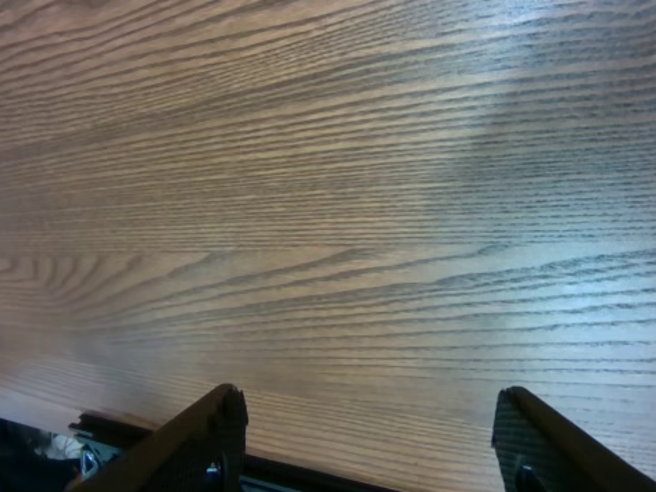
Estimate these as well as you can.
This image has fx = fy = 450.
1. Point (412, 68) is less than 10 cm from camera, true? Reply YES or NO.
NO
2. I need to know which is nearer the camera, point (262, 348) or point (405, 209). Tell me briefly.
It's point (405, 209).
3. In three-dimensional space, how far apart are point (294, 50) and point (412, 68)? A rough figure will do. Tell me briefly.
Straight line: 6 cm.
